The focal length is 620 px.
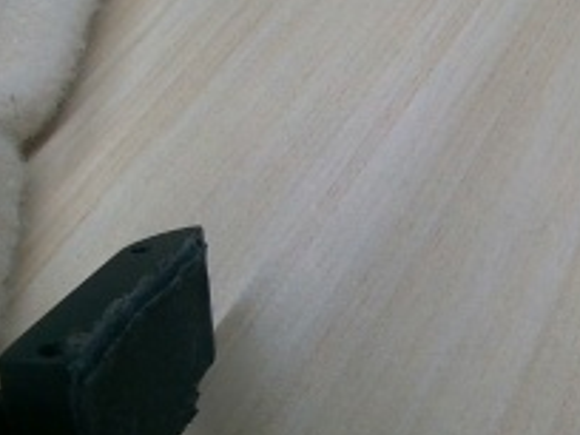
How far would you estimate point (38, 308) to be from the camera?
11.7 centimetres

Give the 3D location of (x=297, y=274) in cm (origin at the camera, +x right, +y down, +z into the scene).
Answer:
(0.2, 1.0, 11.2)

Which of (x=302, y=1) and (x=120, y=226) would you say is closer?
(x=120, y=226)

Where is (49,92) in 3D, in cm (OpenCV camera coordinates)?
(-4.9, -2.6, 14.0)

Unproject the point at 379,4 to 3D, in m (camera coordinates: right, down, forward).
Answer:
(0.021, -0.049, 0.140)

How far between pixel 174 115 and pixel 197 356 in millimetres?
58

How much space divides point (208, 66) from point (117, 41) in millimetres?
22

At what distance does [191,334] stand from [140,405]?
1.4cm

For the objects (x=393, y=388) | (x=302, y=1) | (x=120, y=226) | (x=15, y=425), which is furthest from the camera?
(x=302, y=1)

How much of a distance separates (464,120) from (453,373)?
0.170 ft

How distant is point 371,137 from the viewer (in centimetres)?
12.4

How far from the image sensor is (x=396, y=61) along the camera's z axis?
0.132m

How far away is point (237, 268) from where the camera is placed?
0.115 m

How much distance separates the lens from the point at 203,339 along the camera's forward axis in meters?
0.096

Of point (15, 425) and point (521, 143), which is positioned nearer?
point (15, 425)

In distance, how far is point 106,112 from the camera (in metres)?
0.136

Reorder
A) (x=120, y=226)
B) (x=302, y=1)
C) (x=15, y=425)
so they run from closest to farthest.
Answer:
(x=15, y=425), (x=120, y=226), (x=302, y=1)

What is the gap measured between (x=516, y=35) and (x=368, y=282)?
0.067m

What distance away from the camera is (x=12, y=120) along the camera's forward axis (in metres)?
0.137

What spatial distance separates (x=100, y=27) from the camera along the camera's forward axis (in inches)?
5.82

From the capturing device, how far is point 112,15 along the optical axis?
0.149 meters

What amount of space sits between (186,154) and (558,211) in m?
0.073
